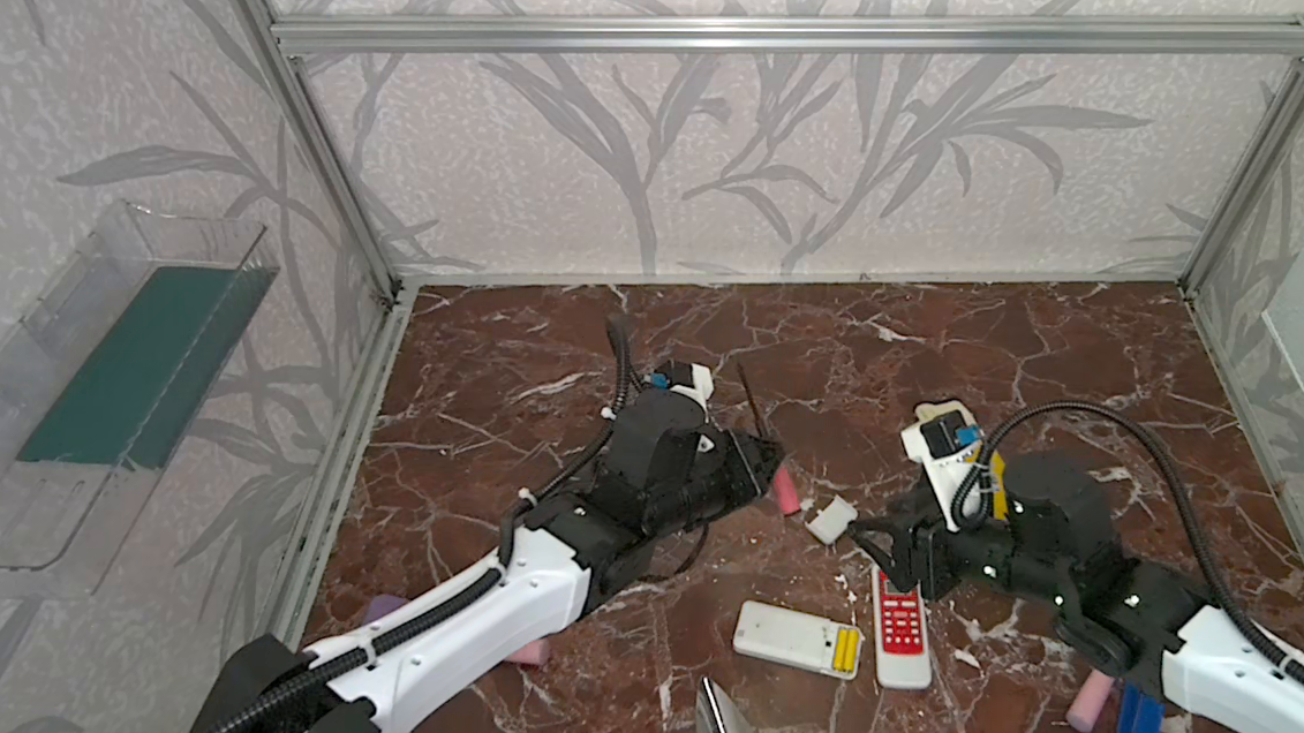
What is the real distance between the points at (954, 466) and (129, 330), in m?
0.731
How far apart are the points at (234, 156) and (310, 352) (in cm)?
27.2
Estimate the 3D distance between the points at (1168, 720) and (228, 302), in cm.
96.5
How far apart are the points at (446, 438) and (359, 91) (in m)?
0.444
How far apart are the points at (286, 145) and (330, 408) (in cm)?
34.8
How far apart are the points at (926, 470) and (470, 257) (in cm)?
83.0
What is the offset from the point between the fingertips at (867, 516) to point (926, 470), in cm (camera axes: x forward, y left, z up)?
-8.4, -3.8, 5.4
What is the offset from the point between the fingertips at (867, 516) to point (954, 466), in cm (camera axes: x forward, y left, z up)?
-8.7, -6.0, 5.9
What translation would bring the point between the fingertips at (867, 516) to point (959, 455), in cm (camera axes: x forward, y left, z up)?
-9.5, -6.3, 6.8
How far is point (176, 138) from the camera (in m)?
0.851
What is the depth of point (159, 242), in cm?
81.2
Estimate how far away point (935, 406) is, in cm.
108.8
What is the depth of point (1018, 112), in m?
1.083
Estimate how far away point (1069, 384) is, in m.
1.140
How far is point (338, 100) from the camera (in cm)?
105.2
